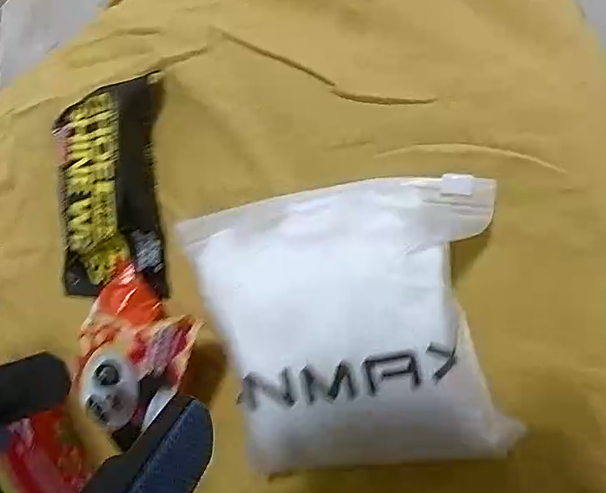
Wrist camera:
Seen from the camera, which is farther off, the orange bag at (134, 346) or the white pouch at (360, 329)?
the orange bag
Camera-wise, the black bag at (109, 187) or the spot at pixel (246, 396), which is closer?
the spot at pixel (246, 396)
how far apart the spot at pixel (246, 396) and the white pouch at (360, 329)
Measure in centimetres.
approx. 4.9 cm
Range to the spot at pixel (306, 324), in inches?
approx. 6.9 in
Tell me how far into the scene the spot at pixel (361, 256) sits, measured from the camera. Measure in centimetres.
approx. 17.4 cm
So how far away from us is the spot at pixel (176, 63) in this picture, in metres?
approx. 0.262 m
